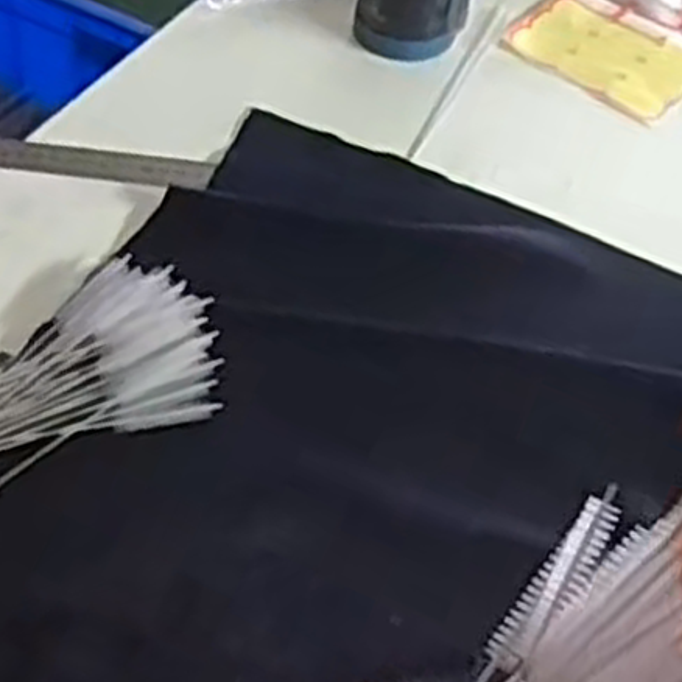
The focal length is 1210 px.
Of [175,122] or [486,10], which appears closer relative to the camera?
[175,122]

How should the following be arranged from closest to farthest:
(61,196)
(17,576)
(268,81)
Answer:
(17,576)
(61,196)
(268,81)

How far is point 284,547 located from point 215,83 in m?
0.304

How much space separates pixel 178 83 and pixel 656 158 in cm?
29.2

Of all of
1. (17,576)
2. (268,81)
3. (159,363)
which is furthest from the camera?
(268,81)

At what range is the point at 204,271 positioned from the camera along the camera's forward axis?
2.215ft

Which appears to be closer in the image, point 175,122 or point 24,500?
point 24,500

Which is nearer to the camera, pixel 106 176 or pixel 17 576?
pixel 17 576

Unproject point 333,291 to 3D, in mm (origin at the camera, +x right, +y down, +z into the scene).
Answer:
(-5, -28, 689)

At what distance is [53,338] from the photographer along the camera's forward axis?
592 millimetres

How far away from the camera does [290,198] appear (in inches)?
27.26

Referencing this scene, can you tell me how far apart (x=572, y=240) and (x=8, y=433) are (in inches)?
13.15

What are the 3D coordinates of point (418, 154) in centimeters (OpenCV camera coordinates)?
(4.5, -11.1, 72.3)

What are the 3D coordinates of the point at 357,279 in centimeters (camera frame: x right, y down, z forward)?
(0.9, -3.5, 69.2)

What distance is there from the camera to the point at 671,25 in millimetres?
814

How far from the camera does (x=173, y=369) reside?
59.4cm

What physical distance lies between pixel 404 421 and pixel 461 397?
3.5 cm

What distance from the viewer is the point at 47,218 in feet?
2.160

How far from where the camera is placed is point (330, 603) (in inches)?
21.84

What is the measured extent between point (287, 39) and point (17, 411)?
1.089 feet

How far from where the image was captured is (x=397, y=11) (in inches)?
29.90

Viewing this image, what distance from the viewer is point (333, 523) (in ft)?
1.960

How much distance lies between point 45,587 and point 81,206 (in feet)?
0.762
